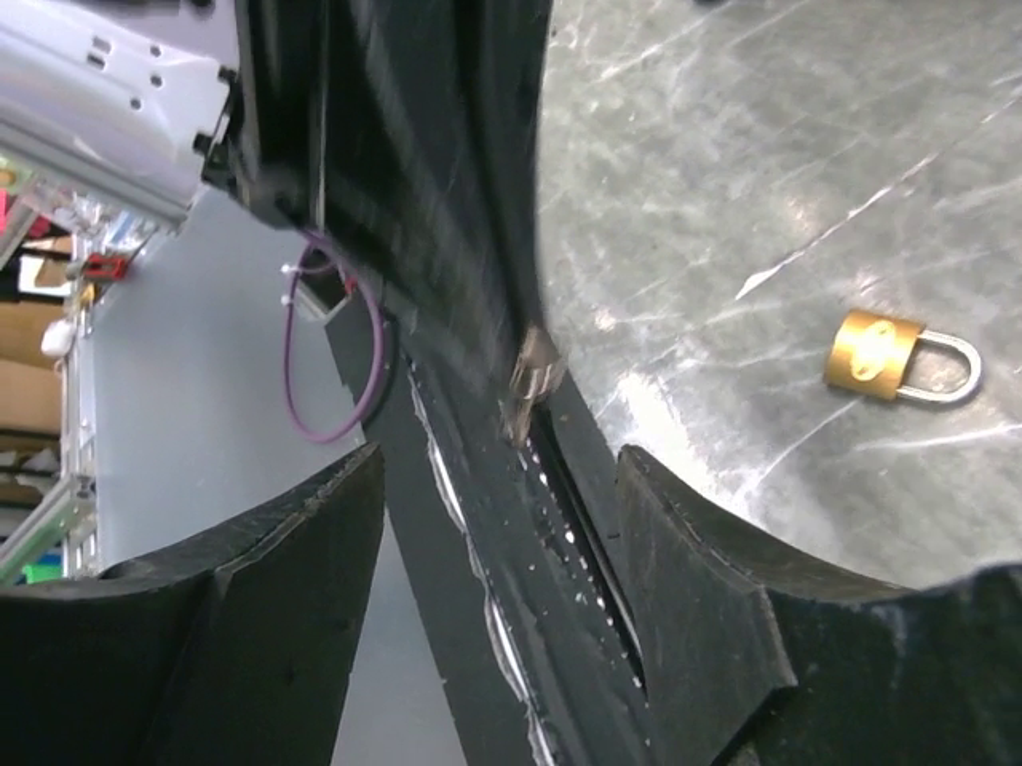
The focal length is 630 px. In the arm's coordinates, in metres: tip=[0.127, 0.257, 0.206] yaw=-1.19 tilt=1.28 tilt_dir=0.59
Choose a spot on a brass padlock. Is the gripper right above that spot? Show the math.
Brass padlock: at (871, 355)
Going straight down, the gripper lands at: (745, 530)
Offset right in the image ~ 0.067 m
Offset up in the image ~ 0.071 m
Image right, in the arm's axes = (cos(yaw), sin(yaw)) = (cos(-1.19), sin(-1.19)) = (0.372, -0.928)
Image up, in the arm's axes = (-sin(yaw), cos(yaw)) = (0.928, 0.372)
Move = offset right * image right + offset up * image up = 0.067 * (0.372, -0.928) + 0.071 * (0.928, 0.372) = (0.091, -0.036) m
New position = tip + move = (0.127, 0.257) + (0.091, -0.036) = (0.218, 0.221) m
Length of the move = sqrt(0.091**2 + (-0.036)**2) = 0.098 m
Lined up (within 0.02 m)? 0.098 >= 0.02, so no
